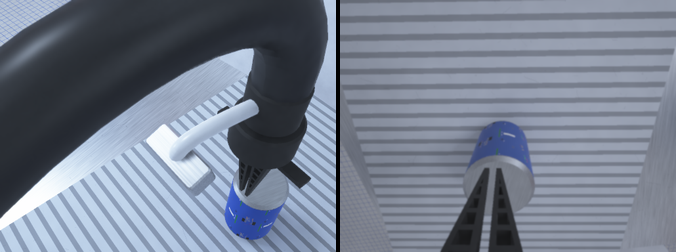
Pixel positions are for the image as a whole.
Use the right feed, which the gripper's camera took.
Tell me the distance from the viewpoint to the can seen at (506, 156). 18.5 cm.
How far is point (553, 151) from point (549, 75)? 11.6 cm.
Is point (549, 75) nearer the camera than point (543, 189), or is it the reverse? Point (549, 75).
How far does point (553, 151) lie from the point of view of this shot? 30.0 cm.
